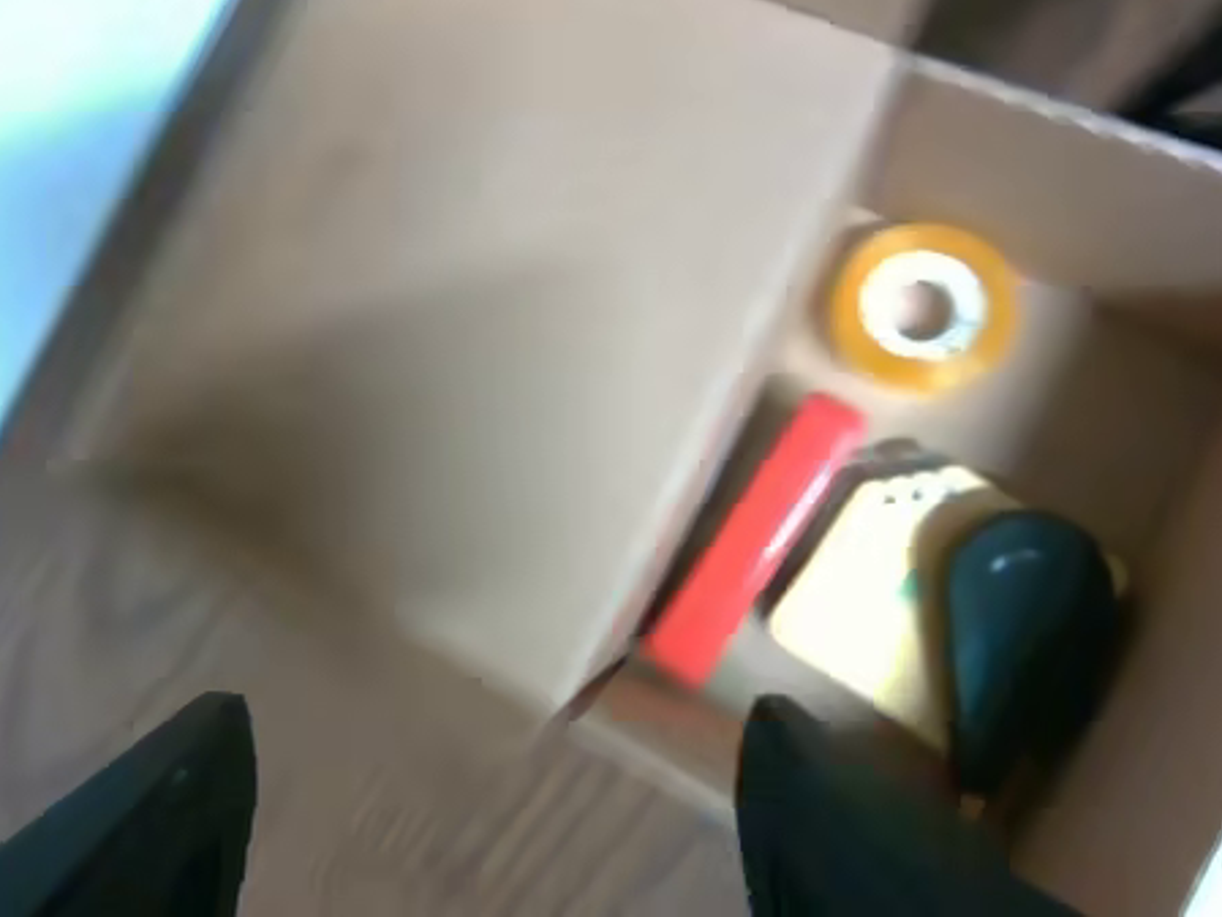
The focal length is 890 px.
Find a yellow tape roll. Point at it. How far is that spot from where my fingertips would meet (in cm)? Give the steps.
Where the fingertips would meet: pixel (479, 741), depth ≈ 9.5 cm
Yellow tape roll: pixel (926, 306), depth ≈ 29.5 cm
Ahead = object depth − fingertip depth = 29.5 − 9.5 = 20.0 cm
Right of the fingertips ≈ 14.8 cm
Down from the fingertips ≈ -7.5 cm
Total distance = √(ahead² + right² + down²) = √(20.0² + 14.8² + (-7.5)²) = 26.0 cm
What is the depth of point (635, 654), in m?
0.295
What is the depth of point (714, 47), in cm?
23.3
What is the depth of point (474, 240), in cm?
24.4
